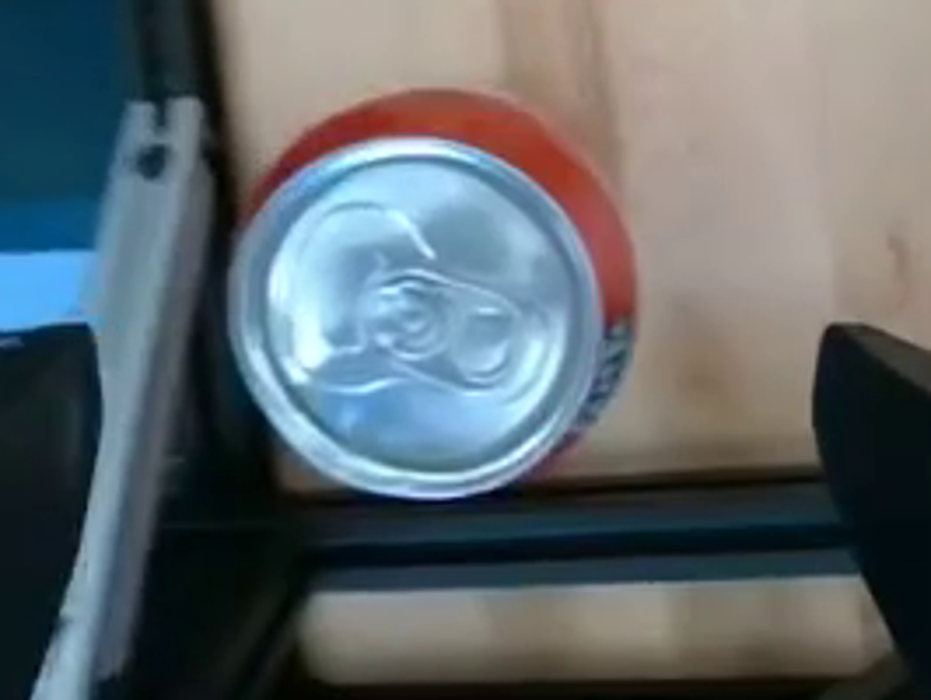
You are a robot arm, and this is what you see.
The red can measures 6.1cm across.
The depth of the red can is 16.6cm.
